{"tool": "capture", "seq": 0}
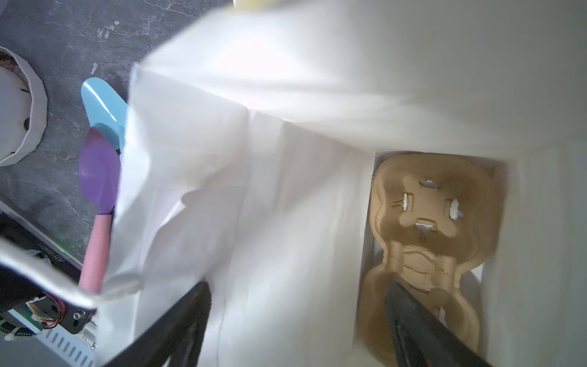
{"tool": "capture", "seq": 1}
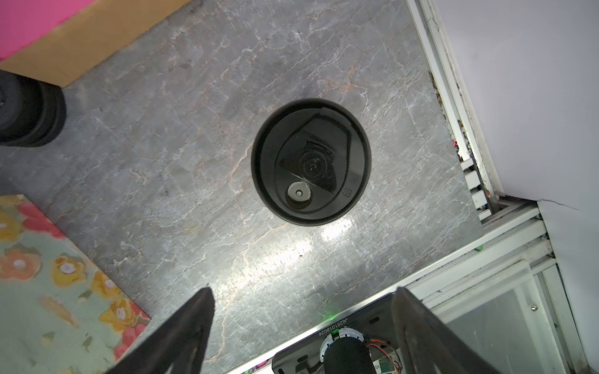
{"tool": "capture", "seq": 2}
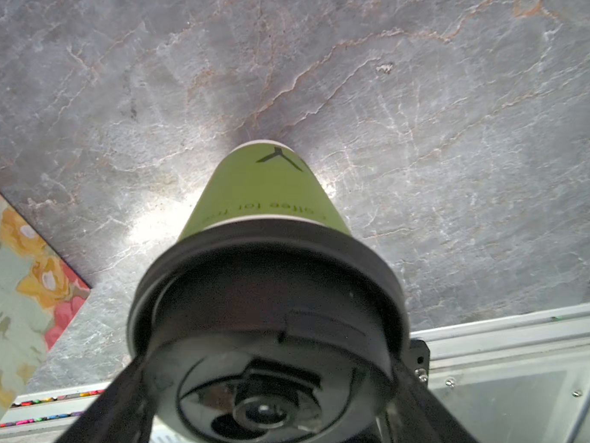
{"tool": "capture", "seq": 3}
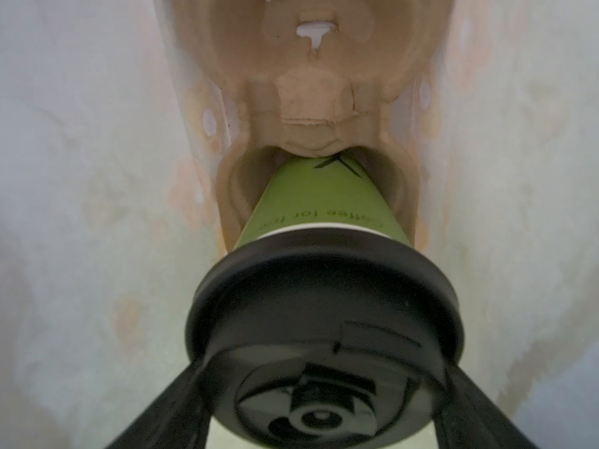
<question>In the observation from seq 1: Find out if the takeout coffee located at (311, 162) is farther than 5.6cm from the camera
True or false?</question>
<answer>True.</answer>
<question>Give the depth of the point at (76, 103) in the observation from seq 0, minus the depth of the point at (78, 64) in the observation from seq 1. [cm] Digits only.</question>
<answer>7.8</answer>
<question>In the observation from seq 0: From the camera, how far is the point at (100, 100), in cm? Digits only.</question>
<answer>27.6</answer>
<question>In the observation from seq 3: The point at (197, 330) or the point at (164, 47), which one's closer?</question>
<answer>point at (197, 330)</answer>
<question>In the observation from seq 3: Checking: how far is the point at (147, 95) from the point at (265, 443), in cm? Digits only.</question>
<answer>17.2</answer>
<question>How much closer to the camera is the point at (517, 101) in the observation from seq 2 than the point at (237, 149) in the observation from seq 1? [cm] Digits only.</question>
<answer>4.9</answer>
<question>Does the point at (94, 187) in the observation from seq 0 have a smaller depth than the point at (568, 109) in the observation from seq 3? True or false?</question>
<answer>False.</answer>
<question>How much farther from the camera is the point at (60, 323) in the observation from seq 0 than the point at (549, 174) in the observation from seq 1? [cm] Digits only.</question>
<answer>4.3</answer>
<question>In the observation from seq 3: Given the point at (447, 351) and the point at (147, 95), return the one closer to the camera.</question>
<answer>point at (447, 351)</answer>
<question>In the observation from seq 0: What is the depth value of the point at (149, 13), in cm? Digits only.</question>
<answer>29.2</answer>
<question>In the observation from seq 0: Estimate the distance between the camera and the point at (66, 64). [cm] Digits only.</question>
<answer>30.2</answer>
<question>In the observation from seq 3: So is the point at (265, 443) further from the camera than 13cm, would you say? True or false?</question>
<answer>False.</answer>
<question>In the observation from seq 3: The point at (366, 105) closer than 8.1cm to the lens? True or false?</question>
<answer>False.</answer>
